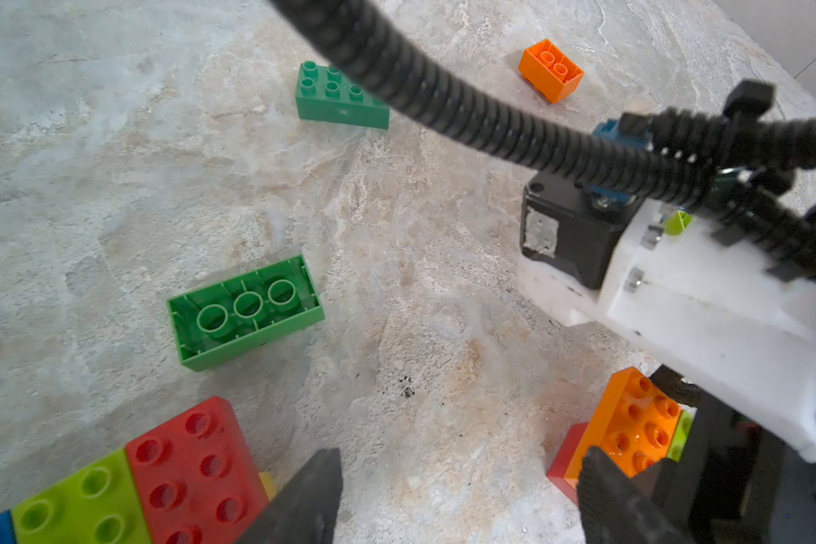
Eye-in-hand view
What's the remaining forward stroke to the green brick at column 245, row 311 in cm? Number only.
Answer: 8.9
how far left-right is the green brick at column 245, row 311 relative to the hand
Measure in cm.
Answer: 10.8 left
